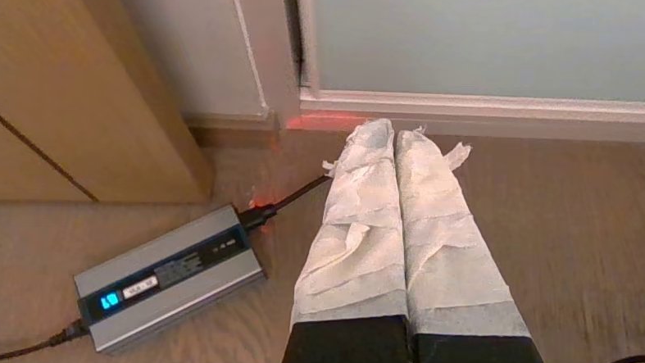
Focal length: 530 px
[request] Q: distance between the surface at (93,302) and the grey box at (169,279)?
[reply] 96 mm
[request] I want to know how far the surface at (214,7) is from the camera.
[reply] 562 mm
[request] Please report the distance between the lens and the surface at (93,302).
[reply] 676 mm
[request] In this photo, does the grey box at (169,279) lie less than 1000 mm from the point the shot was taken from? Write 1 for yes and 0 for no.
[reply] 1
